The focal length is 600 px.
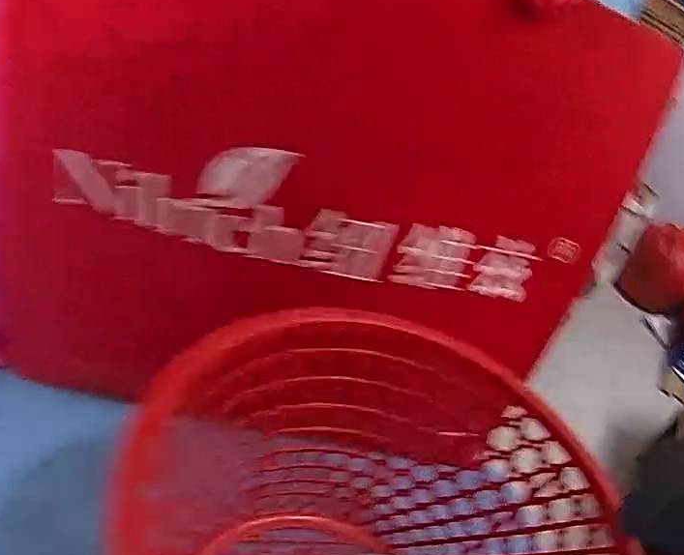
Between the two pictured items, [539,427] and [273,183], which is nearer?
[273,183]

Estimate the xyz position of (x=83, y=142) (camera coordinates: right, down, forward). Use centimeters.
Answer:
(-11.7, -7.0, 26.0)

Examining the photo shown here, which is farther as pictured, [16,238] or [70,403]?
[70,403]

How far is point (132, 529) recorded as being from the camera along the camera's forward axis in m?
0.158

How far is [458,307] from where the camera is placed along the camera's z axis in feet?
1.008

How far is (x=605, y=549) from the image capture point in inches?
9.89

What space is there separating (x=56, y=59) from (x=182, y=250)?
113mm

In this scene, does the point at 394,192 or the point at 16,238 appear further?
the point at 16,238

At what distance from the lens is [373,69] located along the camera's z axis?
0.226 m

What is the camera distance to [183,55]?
0.229 metres

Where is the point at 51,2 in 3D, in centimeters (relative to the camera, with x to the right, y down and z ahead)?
(-11.7, -13.2, 22.4)

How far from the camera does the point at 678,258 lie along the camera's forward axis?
1.685 m

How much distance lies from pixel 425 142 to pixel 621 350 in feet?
5.084

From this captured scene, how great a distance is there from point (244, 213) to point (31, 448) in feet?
0.664

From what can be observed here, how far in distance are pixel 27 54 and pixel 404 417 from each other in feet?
0.866

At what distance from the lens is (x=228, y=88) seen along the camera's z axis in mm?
235

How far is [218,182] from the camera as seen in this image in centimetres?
26.0
